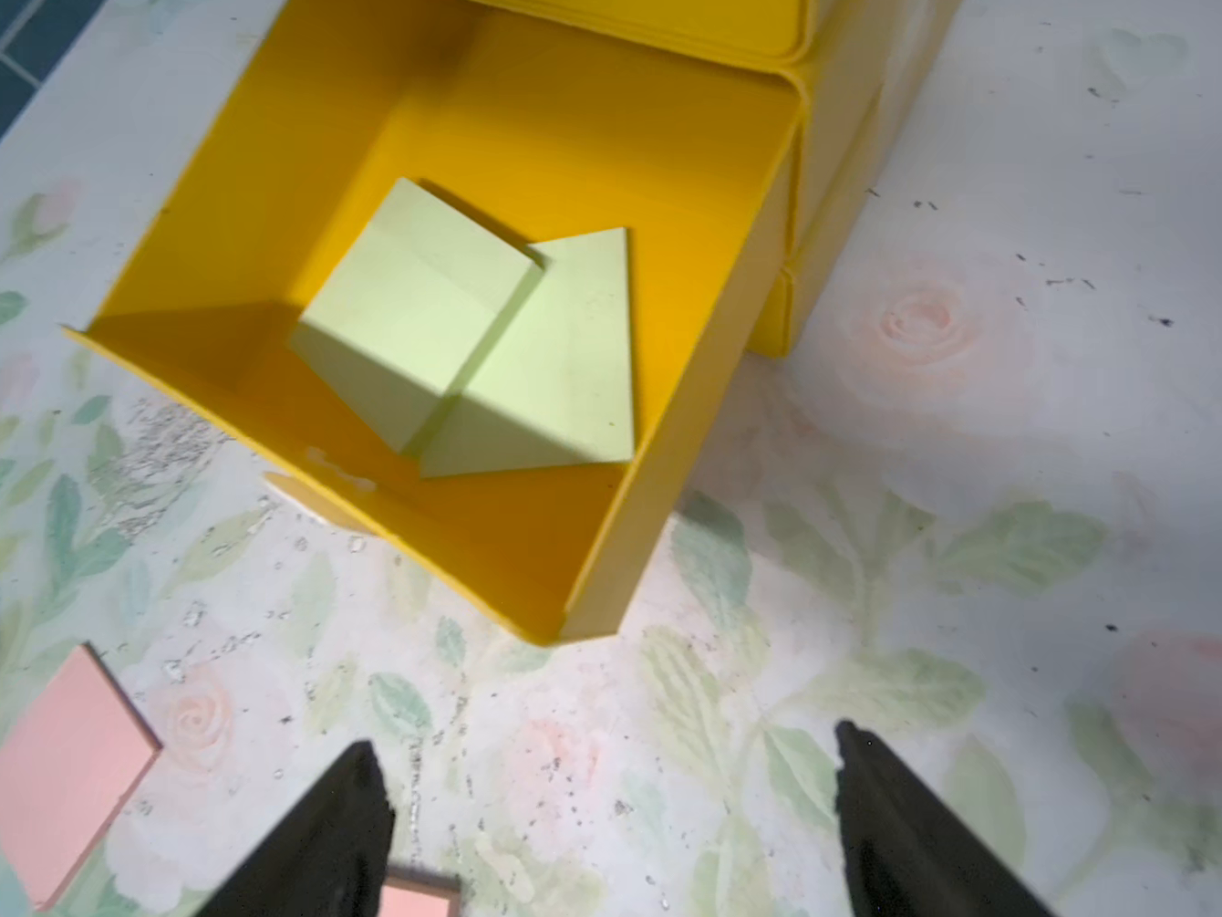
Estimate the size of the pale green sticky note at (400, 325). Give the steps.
Physical span ≈ 7.8 cm
Opposite edges: (347, 404), (472, 220)
Apparent span = √((472 - 347)² + (404 - 220)²) = 222 px
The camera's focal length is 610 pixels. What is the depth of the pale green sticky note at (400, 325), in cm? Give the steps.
Depth = focal length · physical span / apparent span = 610 · 7.8 / 222 = 21.4 cm
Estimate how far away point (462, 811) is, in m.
0.25
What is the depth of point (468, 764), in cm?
25.3
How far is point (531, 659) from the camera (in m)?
0.26
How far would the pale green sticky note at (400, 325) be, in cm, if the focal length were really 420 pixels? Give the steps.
Depth = focal length · physical span / apparent span = 420 · 7.8 / 222 = 14.8 cm
